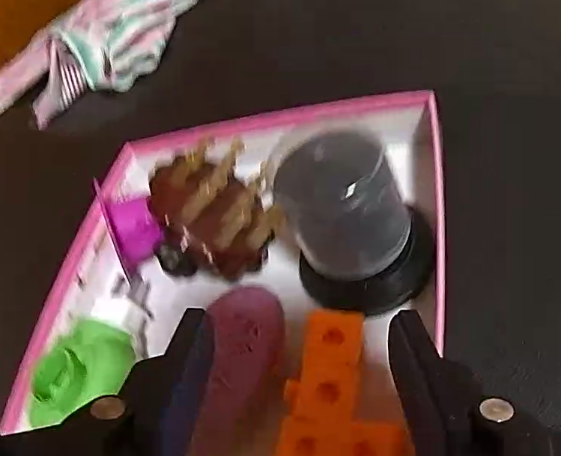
dist the point at 556,186 to the point at 323,317 (centimetres) ... 12
closest between the point at 260,159 and the point at 181,23 ... point at 260,159
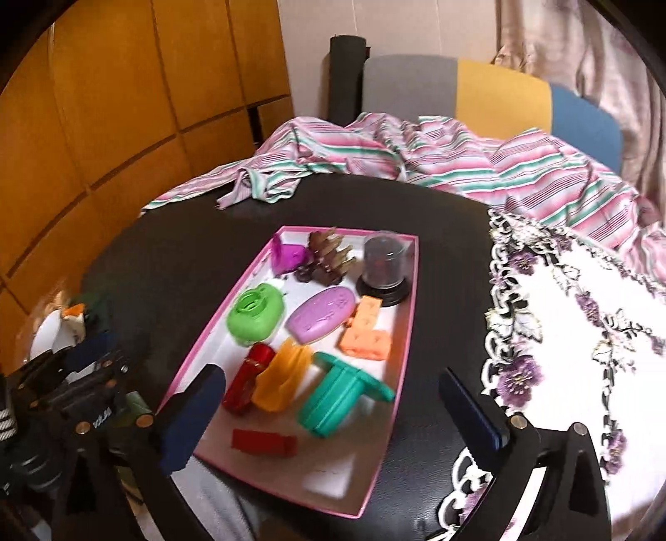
dist the point at 408,221 to the point at 481,359 (centimetres) ... 24
closest between the point at 238,207 and the point at 170,254 ... point at 170,254
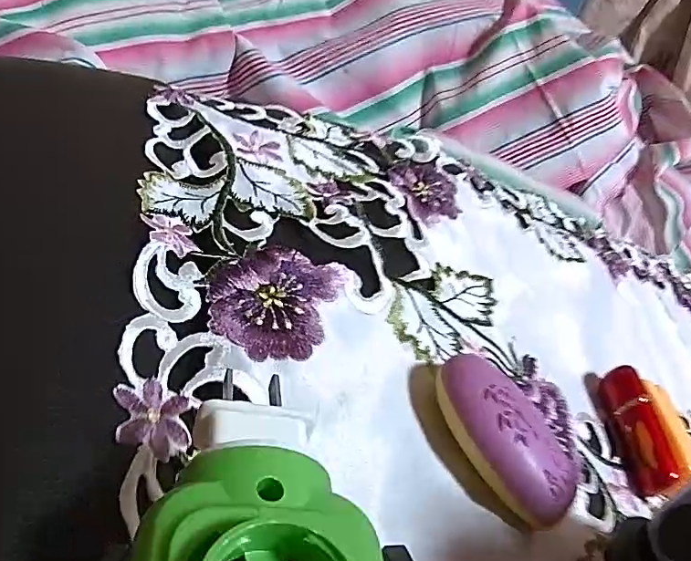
dist the point at 172,181 to the point at 218,274 (centimetres) ... 6
closest between the point at 338,256 and the point at 310,25 ... point at 338,256
